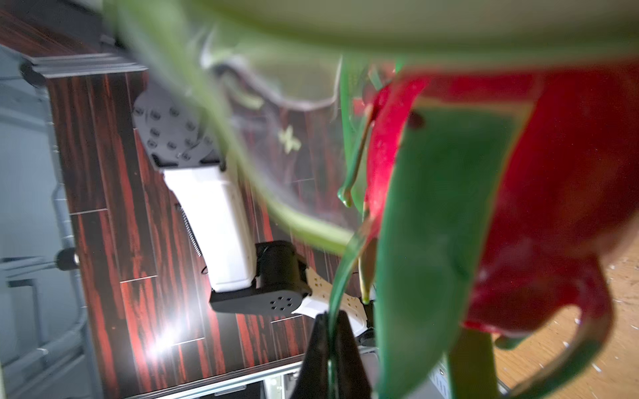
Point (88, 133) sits 0.712 metres from the camera.
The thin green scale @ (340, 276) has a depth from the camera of 0.096 metres.
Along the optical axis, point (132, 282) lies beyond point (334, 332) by 0.663 metres.
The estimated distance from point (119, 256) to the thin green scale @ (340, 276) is 0.944 metres.
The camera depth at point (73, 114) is 0.706 metres.
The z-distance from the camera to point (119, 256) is 0.734 metres.
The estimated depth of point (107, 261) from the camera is 0.729 metres.
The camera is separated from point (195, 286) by 0.770 metres.
